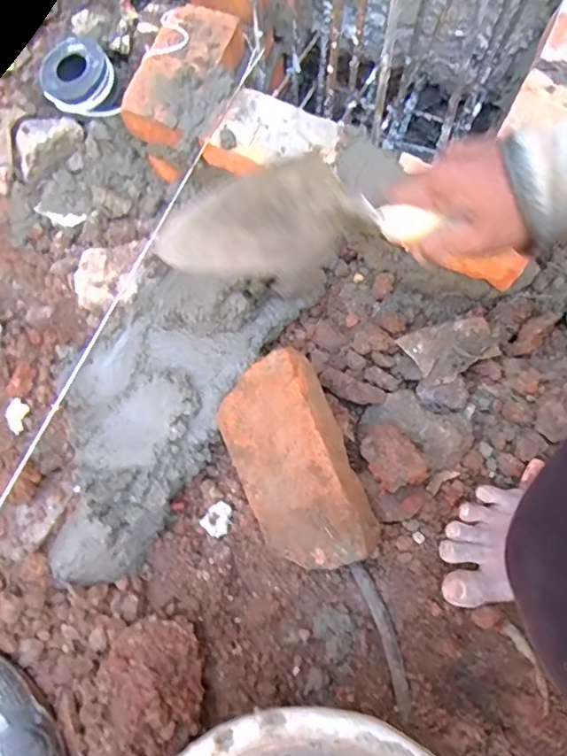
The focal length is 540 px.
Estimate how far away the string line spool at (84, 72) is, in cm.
65.5
